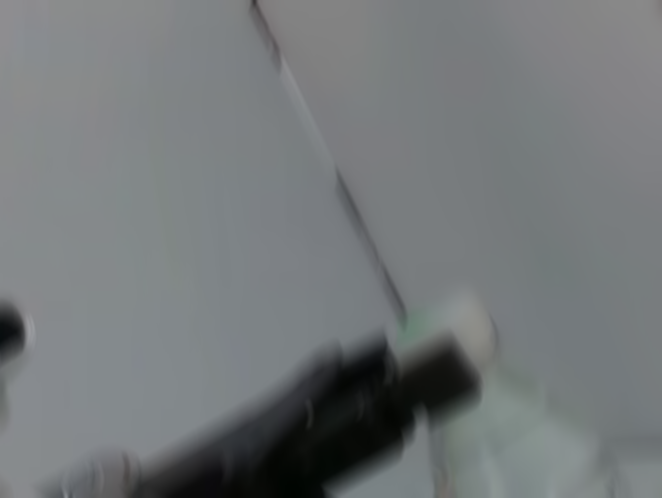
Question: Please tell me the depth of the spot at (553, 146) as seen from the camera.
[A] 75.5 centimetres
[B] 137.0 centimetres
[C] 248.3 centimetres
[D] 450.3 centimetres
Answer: A

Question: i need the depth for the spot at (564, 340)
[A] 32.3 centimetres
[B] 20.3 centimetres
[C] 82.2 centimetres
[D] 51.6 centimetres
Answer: C

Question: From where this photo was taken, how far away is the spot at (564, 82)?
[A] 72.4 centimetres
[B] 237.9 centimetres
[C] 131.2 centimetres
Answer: A

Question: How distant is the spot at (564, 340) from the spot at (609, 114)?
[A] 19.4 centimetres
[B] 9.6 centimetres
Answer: A

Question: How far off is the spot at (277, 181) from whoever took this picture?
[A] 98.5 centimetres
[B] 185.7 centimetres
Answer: A

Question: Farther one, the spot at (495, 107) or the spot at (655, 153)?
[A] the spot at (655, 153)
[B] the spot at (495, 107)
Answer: B

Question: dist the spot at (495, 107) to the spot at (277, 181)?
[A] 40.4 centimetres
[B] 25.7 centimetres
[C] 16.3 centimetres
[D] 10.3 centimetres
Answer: B

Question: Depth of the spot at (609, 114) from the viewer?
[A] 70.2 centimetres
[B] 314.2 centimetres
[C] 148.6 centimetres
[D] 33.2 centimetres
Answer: A

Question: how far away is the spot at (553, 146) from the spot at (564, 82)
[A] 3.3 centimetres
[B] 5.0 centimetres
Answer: B

